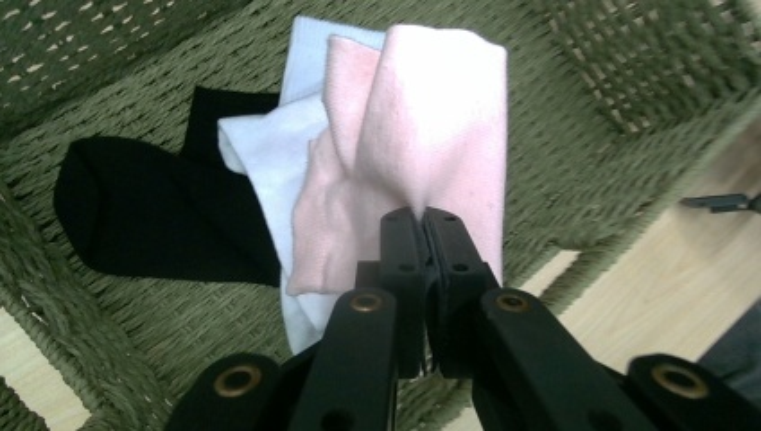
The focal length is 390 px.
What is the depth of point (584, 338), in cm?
30.6
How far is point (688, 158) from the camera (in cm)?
20.0
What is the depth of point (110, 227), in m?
0.223
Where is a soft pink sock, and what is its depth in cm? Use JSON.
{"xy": [410, 148], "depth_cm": 12.1}
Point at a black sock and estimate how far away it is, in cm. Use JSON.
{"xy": [160, 212], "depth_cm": 22.6}
